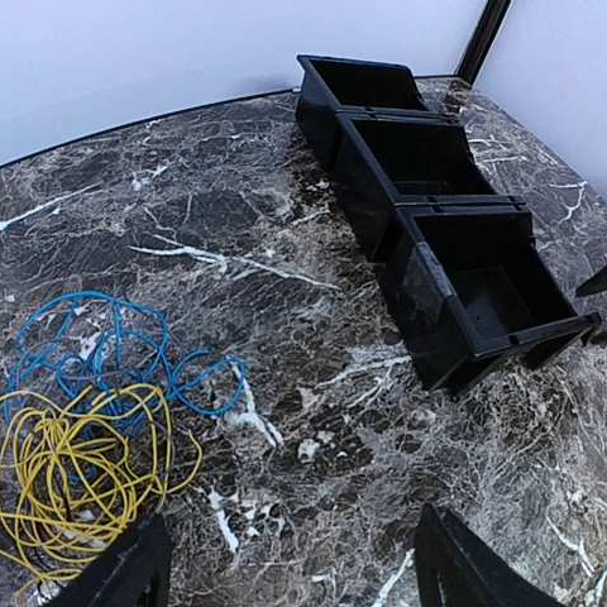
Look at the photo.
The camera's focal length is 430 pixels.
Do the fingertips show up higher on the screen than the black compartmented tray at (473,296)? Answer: No.
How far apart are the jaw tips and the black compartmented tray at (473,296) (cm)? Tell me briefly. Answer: About 32.0 cm.
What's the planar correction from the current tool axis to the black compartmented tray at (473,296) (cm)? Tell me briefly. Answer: It's 16.3 cm right and 5.2 cm down.
